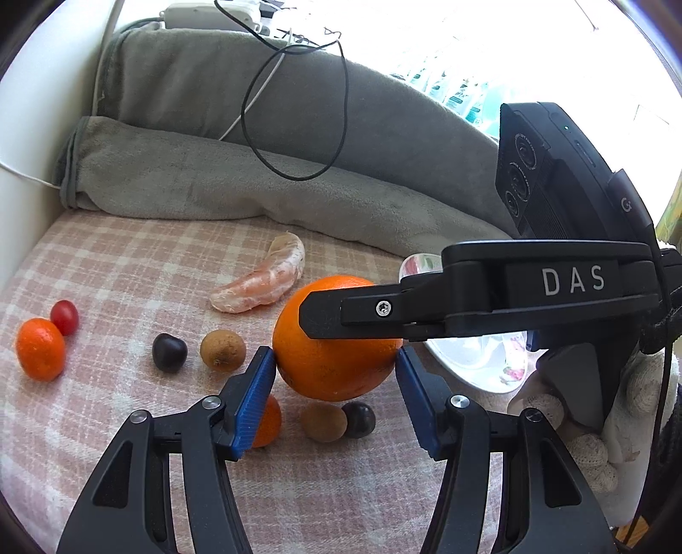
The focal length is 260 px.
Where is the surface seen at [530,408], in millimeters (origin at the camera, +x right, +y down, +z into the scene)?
(67, 43, 63)

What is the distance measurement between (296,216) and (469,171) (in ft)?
0.819

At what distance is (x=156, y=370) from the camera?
130mm

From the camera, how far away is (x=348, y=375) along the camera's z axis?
10.7 cm

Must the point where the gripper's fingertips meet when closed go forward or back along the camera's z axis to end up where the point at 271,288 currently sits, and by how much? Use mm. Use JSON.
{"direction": "forward", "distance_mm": 64}

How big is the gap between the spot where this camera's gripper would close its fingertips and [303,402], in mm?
54

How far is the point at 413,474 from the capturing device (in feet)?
0.456

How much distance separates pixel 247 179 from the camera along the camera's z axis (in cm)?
23.6

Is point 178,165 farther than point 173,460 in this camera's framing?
Yes

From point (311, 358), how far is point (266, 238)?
181 mm

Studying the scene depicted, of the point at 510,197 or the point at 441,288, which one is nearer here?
the point at 441,288

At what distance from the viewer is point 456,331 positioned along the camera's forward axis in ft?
0.170

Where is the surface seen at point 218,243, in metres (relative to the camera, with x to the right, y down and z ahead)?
(-0.110, -0.038, 0.229)

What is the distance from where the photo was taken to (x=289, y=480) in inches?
4.53

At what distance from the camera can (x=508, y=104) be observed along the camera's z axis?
0.078 m

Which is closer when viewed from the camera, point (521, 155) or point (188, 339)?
point (521, 155)

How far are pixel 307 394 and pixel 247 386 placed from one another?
3.8 cm

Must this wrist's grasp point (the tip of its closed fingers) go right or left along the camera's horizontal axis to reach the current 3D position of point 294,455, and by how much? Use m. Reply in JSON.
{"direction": "left", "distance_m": 0.024}

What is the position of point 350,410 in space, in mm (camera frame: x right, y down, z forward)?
(9, 78, 148)

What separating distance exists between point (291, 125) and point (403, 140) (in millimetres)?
134

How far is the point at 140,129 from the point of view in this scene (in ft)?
0.637

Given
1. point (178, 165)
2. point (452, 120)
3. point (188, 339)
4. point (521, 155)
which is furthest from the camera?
point (452, 120)

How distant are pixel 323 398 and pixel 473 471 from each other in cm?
8.0

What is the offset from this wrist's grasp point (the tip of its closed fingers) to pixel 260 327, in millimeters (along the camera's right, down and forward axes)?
(-55, -2, 57)

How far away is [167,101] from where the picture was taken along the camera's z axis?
19.2 cm

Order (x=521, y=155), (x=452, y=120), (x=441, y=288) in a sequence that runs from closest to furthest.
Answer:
(x=441, y=288) < (x=521, y=155) < (x=452, y=120)
